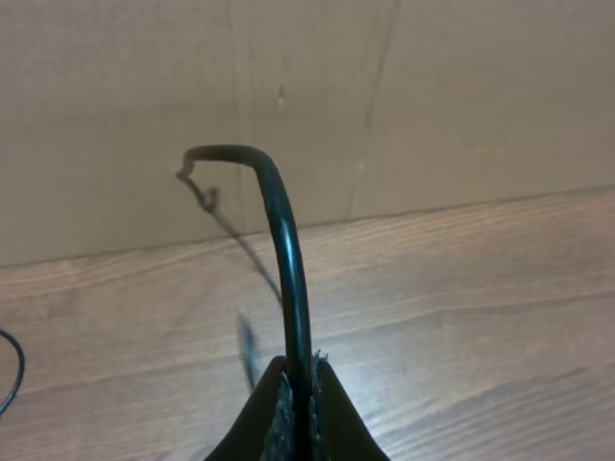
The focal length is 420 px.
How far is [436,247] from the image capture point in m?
0.59

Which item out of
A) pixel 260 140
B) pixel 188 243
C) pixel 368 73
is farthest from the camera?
pixel 188 243

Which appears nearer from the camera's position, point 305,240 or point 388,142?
point 388,142

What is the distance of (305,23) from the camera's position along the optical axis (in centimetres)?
34.9

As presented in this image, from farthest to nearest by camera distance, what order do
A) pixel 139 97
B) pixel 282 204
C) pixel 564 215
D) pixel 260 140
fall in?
pixel 564 215
pixel 260 140
pixel 139 97
pixel 282 204

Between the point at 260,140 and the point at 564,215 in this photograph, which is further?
the point at 564,215

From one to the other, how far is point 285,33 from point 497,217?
437 mm

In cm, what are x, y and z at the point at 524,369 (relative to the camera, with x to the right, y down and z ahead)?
(26.4, 16.9, 50.3)

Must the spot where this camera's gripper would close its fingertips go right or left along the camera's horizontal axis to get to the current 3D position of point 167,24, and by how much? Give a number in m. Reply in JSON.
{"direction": "left", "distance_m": 0.109}

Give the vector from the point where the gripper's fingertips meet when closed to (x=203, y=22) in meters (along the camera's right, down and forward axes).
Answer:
(-0.082, -0.200, 0.235)

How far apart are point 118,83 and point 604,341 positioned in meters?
0.63

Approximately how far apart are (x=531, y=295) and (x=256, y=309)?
36.7 cm

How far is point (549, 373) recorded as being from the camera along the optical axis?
1.646 feet

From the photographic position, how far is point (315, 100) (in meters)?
0.42

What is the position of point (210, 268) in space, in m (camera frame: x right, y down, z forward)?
(-0.129, 0.050, 0.553)

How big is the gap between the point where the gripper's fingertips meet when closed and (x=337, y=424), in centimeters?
3.3

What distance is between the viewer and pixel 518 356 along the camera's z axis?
1.678ft

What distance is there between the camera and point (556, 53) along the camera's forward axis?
42.5 cm

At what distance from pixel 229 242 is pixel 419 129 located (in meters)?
0.29

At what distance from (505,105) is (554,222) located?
0.25 metres

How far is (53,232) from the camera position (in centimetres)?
50.1

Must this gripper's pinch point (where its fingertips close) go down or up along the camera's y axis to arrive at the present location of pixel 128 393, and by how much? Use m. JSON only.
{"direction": "down", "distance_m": 0.149}

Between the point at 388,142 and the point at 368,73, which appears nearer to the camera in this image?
the point at 368,73

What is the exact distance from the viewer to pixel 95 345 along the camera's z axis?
0.49 m

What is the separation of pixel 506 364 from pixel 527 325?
0.06 metres

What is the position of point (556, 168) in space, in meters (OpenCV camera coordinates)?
(0.363, -0.091, 0.604)

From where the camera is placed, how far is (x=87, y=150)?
0.41m
